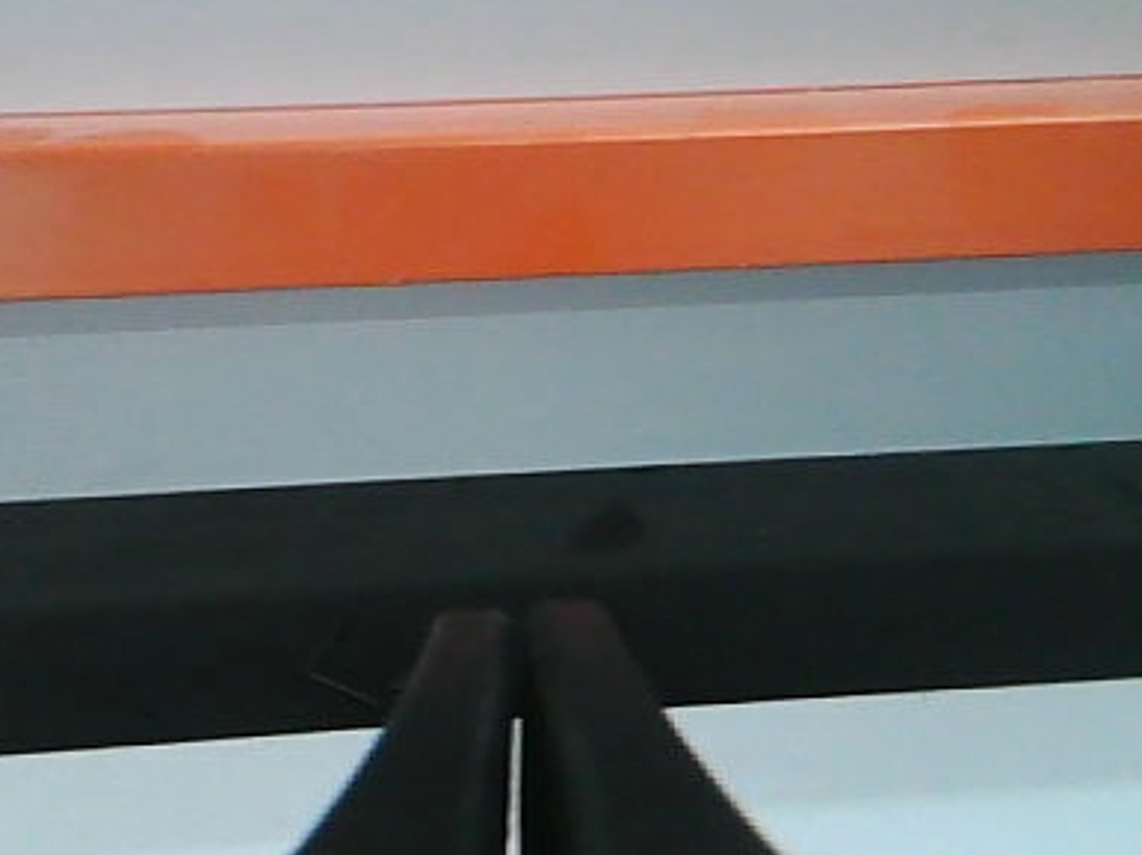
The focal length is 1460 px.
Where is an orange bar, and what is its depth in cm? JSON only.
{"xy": [84, 205], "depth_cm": 20.2}
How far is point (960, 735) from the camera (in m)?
0.26
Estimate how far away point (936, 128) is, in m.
0.21
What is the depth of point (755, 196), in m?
0.21
